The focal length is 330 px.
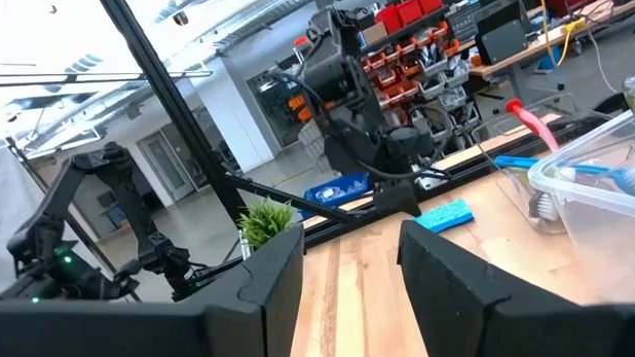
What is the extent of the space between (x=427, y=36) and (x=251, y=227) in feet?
6.30

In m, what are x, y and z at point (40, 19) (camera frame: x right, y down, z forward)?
(-2.777, -1.596, 3.267)

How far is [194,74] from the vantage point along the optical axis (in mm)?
5404

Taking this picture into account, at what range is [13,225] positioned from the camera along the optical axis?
1.90 m

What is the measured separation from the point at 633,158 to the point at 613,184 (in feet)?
0.10

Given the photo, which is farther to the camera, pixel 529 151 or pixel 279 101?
pixel 279 101

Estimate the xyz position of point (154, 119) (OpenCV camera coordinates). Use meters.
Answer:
(-2.576, -0.926, 5.195)

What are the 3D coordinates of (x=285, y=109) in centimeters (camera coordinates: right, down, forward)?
(-54.3, -115.1, 553.0)

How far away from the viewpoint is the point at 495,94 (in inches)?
142.30

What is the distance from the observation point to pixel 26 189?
2072 millimetres

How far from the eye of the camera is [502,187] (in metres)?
0.60

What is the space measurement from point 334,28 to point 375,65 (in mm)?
1781

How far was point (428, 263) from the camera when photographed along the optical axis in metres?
0.08

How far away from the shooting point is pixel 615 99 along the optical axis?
610 millimetres

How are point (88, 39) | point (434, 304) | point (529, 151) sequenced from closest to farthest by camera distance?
point (434, 304)
point (529, 151)
point (88, 39)

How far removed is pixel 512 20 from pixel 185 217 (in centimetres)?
487.2

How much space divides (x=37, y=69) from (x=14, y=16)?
77.7 centimetres

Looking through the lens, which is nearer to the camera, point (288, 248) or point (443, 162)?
point (288, 248)

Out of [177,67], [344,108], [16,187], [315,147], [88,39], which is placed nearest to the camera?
[344,108]

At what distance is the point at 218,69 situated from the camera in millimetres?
5437

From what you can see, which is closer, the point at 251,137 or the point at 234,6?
the point at 234,6

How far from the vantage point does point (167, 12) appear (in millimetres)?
3919

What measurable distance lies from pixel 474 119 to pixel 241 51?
4.25 m
